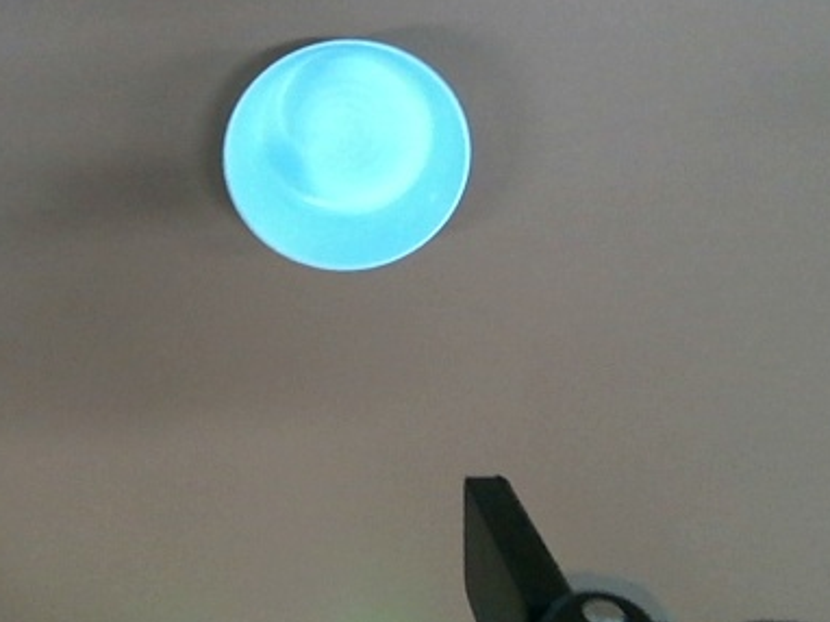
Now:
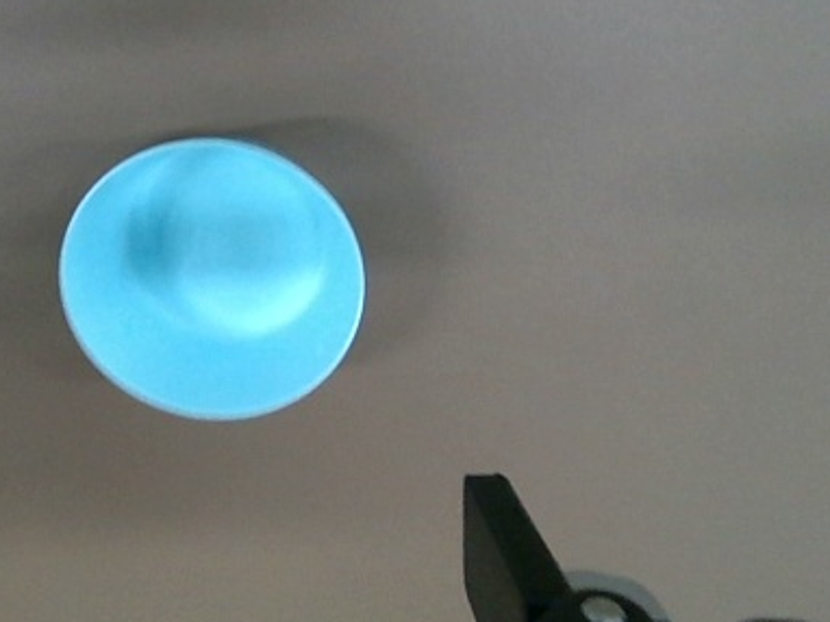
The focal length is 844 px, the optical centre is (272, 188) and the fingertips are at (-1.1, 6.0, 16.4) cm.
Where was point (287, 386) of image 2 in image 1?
[399, 243]
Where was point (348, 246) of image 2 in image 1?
[457, 120]
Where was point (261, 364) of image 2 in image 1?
[376, 226]
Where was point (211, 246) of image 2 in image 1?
[336, 129]
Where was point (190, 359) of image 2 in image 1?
[312, 228]
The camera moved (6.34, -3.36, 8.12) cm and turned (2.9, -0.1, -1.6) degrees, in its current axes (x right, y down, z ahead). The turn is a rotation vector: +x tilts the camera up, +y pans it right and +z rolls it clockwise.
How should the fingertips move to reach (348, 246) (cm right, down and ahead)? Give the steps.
Same point in image 1: (457, 120)
Lens distortion: small
Corrected for the turn = (457, 120) rotated by (-2.9, 0.1, 1.6) degrees = (459, 168)
Parallax in x = 459 - 348 = 111 px
Pixels from centre = 459 - 272 = 187 px
Depth = (focal length * move right - pixels from centre * move ahead) / parallax = (844 * 6.34 - 187 * 8.12) / 111 = (5350.96 - 1518.44) / 111 = 3832.52 / 111 = 34.5 cm
Right of the camera = (x - centre x) * depth / focal length = (348 - 272) * 34.5 / 844 = 3.1 cm
Down from the camera = (y - centre y) * depth / focal length = (246 - 188) * 34.5 / 844 = 2.4 cm
From the fingertips = (right, down, depth) - fingertips = (3.1, 2.4, 34.5) - (-1.1, 6.0, 16.4) = (4.2, -3.6, 18.1) cm
Between the fingers? no
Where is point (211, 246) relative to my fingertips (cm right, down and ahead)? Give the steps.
Same point in image 1: (336, 129)
Lens distortion: small
Corrected for the turn = (336, 129) rotated by (-2.9, 0.1, 1.6) degrees = (338, 174)
Parallax in x = 338 - 211 = 127 px
Pixels from centre = 338 - 272 = 66 px
Depth = (focal length * move right - pixels from centre * move ahead) / parallax = (844 * 6.34 - 66 * 8.12) / 127 = (5350.96 - 535.92) / 127 = 4815.04 / 127 = 37.9 cm
Right of the camera = (x - centre x) * depth / focal length = (211 - 272) * 37.9 / 844 = -2.7 cm
Down from the camera = (y - centre y) * depth / focal length = (246 - 188) * 37.9 / 844 = 2.6 cm
From the fingertips = (right, down, depth) - fingertips = (-2.7, 2.6, 37.9) - (-1.1, 6.0, 16.4) = (-1.6, -3.4, 21.5) cm
Between the fingers? no
